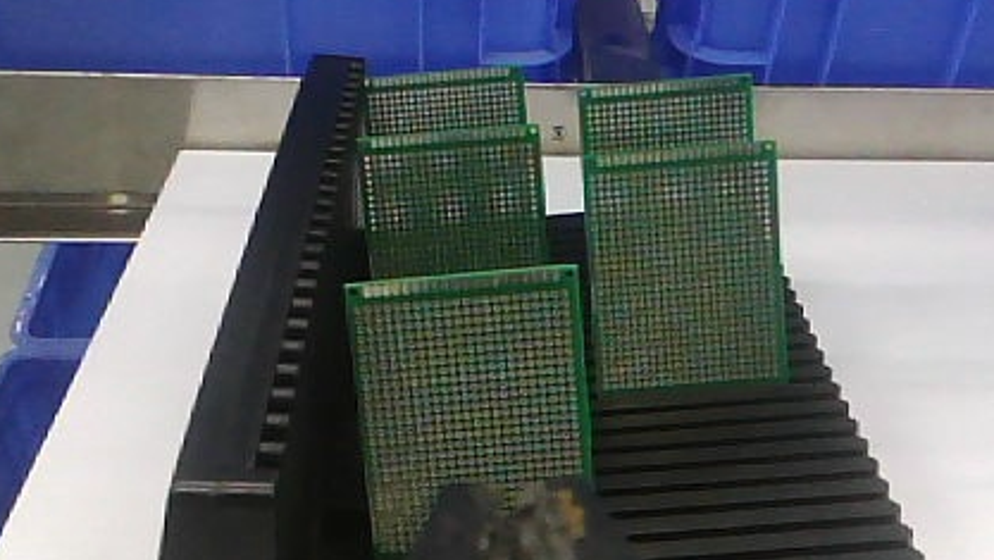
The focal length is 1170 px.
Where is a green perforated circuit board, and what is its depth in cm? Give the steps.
Position in the image: (468, 358)
Opposite edges: (360, 422), (587, 398)
Size in pixels = sqrt((587 - 360)**2 + (422 - 398)**2) = 228 px
Real size ~ 6.0 cm
Distance from the camera = focal length * real size / size in pixels = 1170 * 6.0 / 228 = 30.8 cm
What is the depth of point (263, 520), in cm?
23.0
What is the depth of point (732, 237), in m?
0.361
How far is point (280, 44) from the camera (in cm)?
56.3
